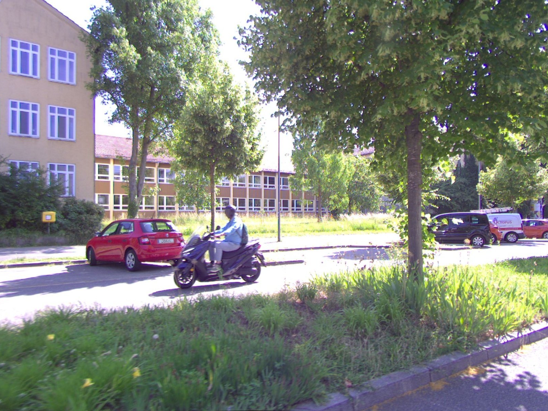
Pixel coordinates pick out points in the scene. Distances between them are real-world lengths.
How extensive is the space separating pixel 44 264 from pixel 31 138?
1332 cm

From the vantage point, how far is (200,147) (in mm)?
10786

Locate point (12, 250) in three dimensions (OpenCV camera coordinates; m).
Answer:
(-10.68, 1.77, 13.29)

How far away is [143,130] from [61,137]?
5.26 meters

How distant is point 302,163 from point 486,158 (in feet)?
103

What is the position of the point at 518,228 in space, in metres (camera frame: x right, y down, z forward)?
(14.78, 1.34, 21.16)

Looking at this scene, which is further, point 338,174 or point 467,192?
point 467,192

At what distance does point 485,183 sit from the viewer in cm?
2430

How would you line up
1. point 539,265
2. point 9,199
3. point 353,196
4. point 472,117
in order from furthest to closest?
point 353,196 > point 9,199 > point 539,265 > point 472,117

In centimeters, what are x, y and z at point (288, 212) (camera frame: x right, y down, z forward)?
(240, 119, 5720)

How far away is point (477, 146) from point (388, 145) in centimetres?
169

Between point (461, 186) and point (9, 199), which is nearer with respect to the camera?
point (9, 199)

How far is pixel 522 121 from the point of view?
3998 millimetres

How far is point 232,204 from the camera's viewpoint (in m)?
51.3

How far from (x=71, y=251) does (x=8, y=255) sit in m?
2.03

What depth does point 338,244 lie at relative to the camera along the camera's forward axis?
18.2m

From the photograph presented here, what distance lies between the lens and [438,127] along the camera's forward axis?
4.67 m

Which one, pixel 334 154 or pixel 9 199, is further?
pixel 9 199

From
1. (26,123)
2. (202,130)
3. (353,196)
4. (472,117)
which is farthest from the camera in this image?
(353,196)

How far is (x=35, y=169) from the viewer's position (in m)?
16.8

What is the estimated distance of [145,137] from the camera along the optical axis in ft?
79.7

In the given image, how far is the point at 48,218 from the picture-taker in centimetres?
1539

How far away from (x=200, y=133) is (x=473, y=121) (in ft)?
25.4
